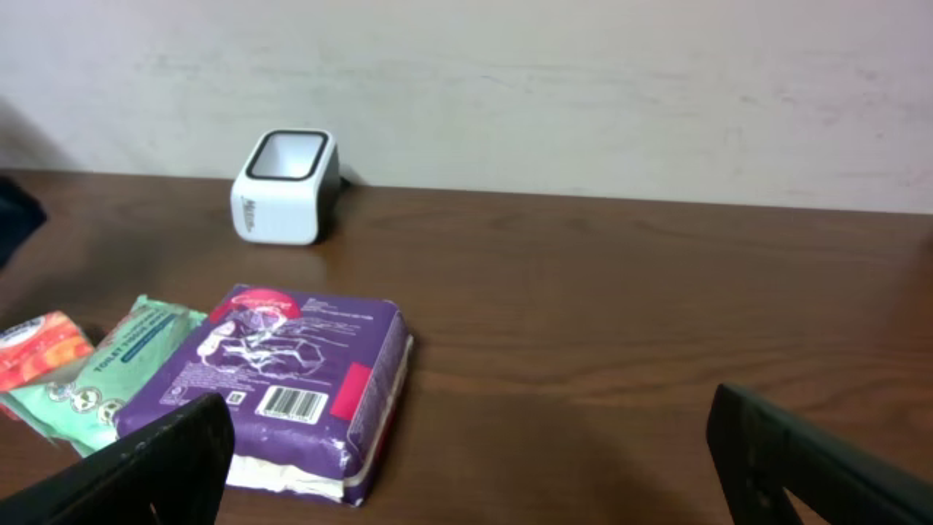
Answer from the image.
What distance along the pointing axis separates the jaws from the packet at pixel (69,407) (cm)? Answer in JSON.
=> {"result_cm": 12.4}
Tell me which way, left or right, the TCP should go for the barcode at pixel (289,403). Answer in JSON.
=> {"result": "left"}
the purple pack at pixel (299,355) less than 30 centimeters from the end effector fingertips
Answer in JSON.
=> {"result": true}
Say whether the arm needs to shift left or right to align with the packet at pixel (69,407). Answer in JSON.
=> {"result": "left"}
